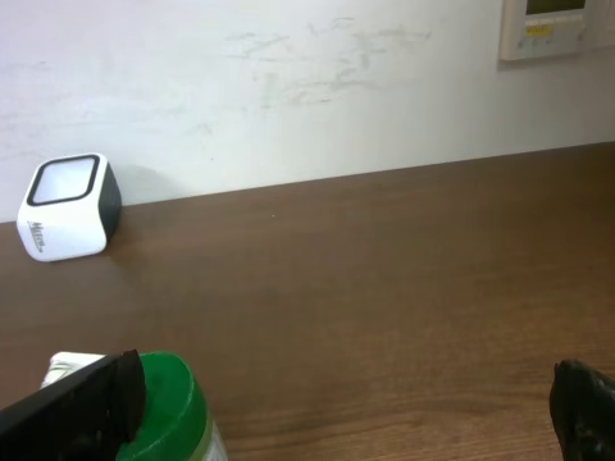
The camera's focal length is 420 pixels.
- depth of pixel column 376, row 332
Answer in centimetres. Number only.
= 33.9
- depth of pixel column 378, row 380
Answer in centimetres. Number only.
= 29.7
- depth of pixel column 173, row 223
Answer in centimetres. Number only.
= 56.1
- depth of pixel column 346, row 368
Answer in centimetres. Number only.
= 31.2
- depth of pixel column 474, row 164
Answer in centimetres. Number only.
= 60.9
